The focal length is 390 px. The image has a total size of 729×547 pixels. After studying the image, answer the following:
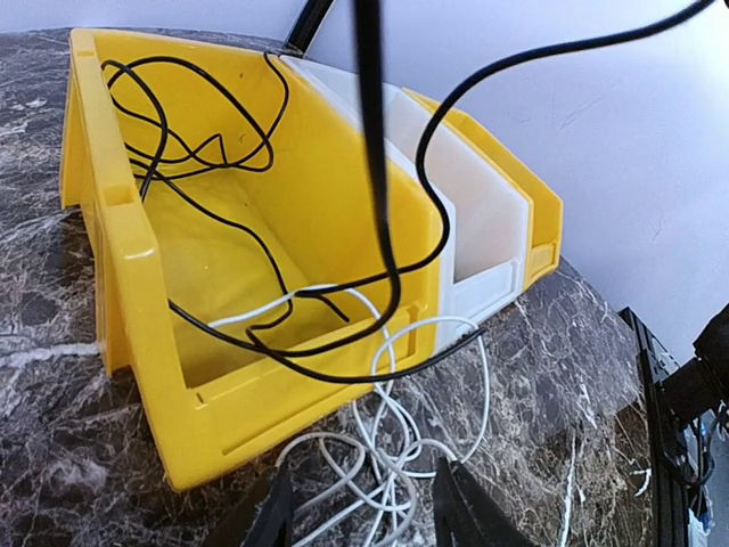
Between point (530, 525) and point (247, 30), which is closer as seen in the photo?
point (530, 525)

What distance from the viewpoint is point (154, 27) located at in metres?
0.362

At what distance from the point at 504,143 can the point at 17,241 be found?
1.906 feet

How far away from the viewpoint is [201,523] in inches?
4.00

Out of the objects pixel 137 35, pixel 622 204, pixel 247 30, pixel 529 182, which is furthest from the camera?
pixel 247 30

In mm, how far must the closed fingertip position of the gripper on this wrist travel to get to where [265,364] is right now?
42

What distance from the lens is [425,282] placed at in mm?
156

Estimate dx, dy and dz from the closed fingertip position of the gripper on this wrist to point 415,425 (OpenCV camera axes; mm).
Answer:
(26, 17, 81)

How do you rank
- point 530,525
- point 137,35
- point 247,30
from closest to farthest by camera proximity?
1. point 137,35
2. point 530,525
3. point 247,30

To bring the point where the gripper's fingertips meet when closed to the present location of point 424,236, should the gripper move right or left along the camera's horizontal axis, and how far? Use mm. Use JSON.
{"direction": "right", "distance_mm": 25}

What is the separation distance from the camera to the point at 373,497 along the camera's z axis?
0.138 meters

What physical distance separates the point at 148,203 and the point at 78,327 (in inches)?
3.23

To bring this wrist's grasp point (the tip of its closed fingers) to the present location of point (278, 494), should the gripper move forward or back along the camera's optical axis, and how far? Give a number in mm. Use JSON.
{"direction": "back", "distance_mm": 17}

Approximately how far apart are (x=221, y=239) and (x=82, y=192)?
0.247 feet

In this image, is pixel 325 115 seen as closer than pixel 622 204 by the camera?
Yes

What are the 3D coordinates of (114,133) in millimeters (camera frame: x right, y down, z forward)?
(-64, -38, 86)

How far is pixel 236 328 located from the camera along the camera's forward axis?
0.528 ft

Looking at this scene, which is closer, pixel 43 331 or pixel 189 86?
pixel 43 331

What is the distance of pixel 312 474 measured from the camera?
0.134 m

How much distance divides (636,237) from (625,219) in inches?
1.29

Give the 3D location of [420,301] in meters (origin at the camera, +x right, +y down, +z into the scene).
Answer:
(0.027, 0.011, 0.157)

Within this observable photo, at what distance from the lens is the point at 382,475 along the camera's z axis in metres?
0.147

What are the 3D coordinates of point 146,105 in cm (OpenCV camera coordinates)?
(-10.3, -8.4, 16.3)

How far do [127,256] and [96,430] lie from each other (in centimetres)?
7.6

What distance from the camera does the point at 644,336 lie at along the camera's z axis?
1.525 ft

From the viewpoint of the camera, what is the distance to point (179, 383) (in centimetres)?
8.2

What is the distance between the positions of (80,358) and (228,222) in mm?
106
